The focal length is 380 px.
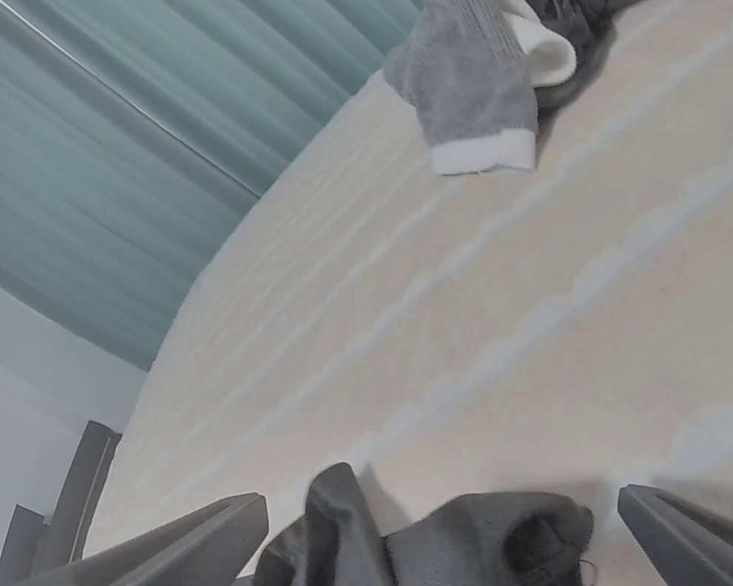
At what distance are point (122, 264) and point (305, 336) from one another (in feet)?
6.770

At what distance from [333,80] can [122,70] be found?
874 millimetres

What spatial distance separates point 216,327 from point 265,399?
389 mm

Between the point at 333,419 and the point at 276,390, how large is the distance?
0.347 ft

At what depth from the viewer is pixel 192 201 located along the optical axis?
5.645ft

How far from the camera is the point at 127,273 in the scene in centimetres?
198.4

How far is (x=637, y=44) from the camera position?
7.49 inches

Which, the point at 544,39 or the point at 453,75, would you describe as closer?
the point at 544,39

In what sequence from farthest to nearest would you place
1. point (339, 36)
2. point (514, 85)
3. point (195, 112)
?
point (195, 112) > point (339, 36) > point (514, 85)

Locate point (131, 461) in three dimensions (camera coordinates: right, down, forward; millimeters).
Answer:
(-537, 364, 763)

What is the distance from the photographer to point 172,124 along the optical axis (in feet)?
4.882

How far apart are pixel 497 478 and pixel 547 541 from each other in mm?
40

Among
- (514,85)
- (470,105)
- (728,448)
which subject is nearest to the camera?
(728,448)

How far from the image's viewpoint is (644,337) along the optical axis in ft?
0.357

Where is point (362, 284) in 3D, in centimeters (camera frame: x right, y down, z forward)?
(-0.3, -0.7, 29.7)

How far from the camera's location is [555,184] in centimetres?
18.5

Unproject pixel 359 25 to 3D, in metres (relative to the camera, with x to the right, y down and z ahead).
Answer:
(-0.056, -0.967, 1.248)

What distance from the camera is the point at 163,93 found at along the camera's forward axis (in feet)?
4.613

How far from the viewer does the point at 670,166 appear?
0.431ft

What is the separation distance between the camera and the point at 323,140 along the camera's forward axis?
95.7 cm

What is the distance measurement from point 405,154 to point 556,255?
10.66 inches

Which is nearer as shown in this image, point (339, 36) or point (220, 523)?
point (220, 523)

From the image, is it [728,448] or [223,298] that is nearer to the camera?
[728,448]
